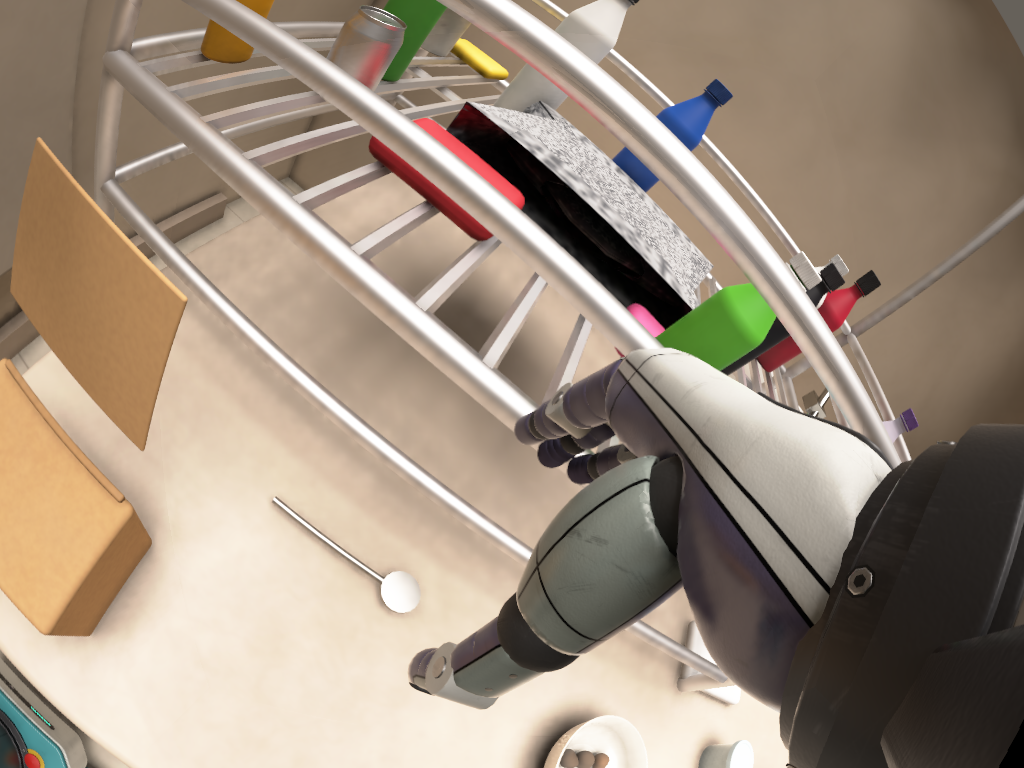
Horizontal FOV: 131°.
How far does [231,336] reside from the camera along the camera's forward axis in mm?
418

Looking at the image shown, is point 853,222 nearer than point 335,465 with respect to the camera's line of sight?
No

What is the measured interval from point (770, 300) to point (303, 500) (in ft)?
1.35

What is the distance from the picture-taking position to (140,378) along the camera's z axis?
16.2 centimetres

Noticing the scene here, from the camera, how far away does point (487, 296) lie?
2.373 ft

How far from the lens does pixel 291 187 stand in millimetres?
1549

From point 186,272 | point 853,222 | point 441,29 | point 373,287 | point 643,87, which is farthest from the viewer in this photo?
point 853,222

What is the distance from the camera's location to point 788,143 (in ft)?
3.18

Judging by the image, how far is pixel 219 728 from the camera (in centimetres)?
23.1

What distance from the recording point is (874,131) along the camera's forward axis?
83.0cm

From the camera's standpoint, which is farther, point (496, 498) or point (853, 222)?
point (853, 222)

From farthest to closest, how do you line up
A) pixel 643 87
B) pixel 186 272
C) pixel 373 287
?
pixel 643 87 → pixel 186 272 → pixel 373 287

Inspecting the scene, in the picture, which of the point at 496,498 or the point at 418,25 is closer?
the point at 418,25

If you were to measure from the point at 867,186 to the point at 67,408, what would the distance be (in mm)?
1703

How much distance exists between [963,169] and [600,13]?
51.60 inches

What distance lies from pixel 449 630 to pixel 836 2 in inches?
62.63

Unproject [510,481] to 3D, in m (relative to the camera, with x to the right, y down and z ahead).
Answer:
(-0.002, 0.123, 0.559)

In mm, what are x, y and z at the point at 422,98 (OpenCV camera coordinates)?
(-290, -925, 1233)

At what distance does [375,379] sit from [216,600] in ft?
0.99

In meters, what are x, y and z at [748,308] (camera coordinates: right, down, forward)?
(0.155, -0.049, 0.264)

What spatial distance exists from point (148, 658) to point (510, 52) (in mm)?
1488

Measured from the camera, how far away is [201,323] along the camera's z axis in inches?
15.75

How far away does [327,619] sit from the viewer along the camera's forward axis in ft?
1.13
